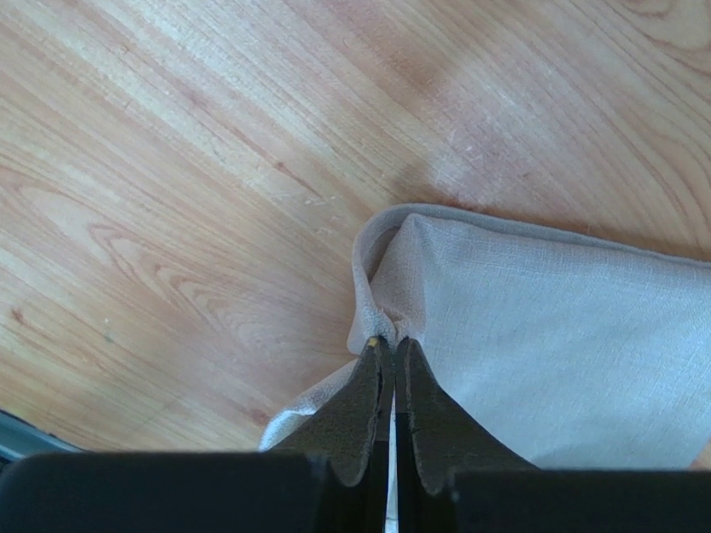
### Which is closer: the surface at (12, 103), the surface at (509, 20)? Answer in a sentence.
Depth-wise, of the surface at (12, 103) and the surface at (509, 20), the nearer is the surface at (509, 20).

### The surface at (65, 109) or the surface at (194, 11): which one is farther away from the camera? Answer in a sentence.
Of the pair the surface at (65, 109) and the surface at (194, 11), the one farther out is the surface at (65, 109).

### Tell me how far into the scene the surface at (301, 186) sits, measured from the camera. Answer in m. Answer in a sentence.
The picture puts the surface at (301, 186) at a depth of 0.218 m.

